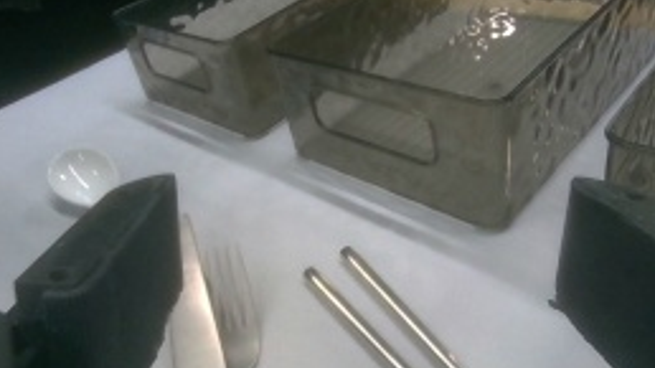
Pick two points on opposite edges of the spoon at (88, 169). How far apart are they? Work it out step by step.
Physical size: about 4.1 cm
Endpoints: (56, 195), (106, 155)
Size in the image = sqrt((106 - 56)^2 + (195 - 155)^2) = 64 px
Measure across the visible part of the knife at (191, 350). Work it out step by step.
Physical size: about 1.9 cm
Endpoints: (174, 354), (218, 344)
Size in the image = sqrt((218 - 174)^2 + (354 - 344)^2) = 45 px
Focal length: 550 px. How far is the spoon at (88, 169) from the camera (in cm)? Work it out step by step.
Distance from the camera = focal length * physical size / size in the image = 550 * 4.1 / 64 = 35.2 cm
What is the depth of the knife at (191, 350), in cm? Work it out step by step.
Distance from the camera = focal length * physical size / size in the image = 550 * 1.9 / 45 = 23.2 cm
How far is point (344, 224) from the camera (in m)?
0.30
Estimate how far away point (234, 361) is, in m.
0.24
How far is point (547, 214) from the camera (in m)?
0.28
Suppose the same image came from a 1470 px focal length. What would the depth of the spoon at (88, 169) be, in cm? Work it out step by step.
Distance from the camera = focal length * physical size / size in the image = 1470 * 4.1 / 64 = 94.2 cm
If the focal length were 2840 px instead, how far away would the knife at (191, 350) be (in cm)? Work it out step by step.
Distance from the camera = focal length * physical size / size in the image = 2840 * 1.9 / 45 = 119.9 cm
